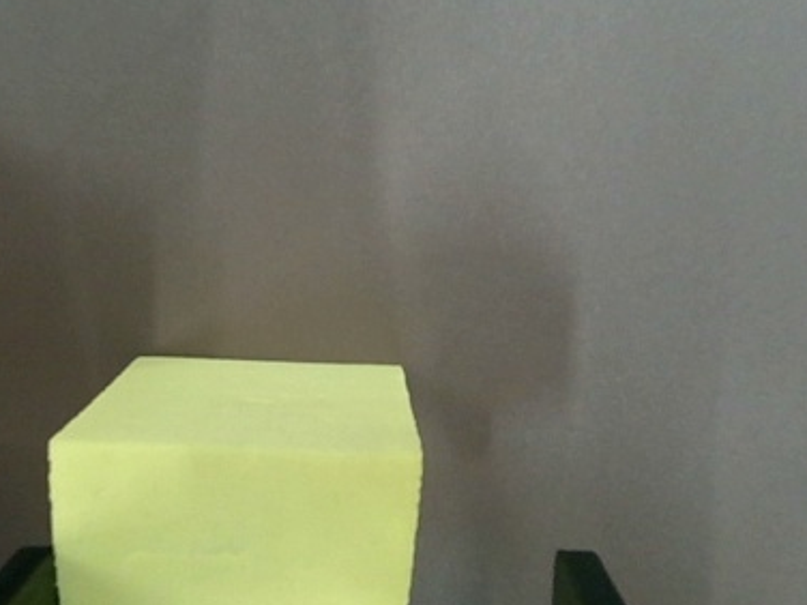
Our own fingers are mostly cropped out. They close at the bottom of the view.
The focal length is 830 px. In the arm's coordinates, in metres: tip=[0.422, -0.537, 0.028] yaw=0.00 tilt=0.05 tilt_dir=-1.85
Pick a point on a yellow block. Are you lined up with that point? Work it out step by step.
Yellow block: at (237, 565)
Spot straight below the gripper: (308, 598)
Error right in the picture ≈ -0.010 m
Error up in the picture ≈ 0.018 m
Picture right, in the arm's axes = (cos(yaw), sin(yaw)) = (cos(0.00), sin(0.00)) = (1.000, 0.000)
Picture up, in the arm's axes = (-sin(yaw), cos(yaw)) = (0.000, 1.000)
Move = error right · picture right + error up · picture up = -0.010 · (1.000, 0.000) + 0.018 · (0.000, 1.000) = (-0.010, 0.018) m
New position = tip + move = (0.422, -0.537) + (-0.010, 0.018) = (0.412, -0.519) m
Distance to move = √((-0.010)² + 0.018²) = 0.021 m
Lined up (within 0.02 m)? 0.021 ≥ 0.02, so no
